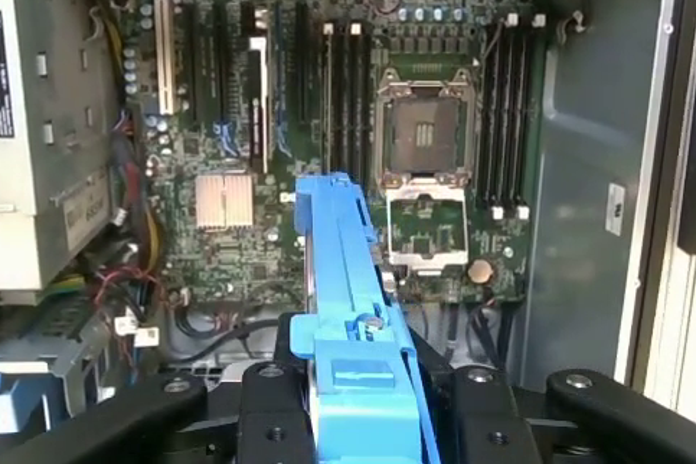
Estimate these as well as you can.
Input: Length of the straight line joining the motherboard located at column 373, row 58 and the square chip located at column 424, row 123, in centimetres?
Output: 6.5 centimetres
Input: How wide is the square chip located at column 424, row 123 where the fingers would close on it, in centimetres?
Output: 5.2 centimetres
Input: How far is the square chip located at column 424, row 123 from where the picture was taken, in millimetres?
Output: 448 millimetres
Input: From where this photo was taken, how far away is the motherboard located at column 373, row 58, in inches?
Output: 17.2 inches
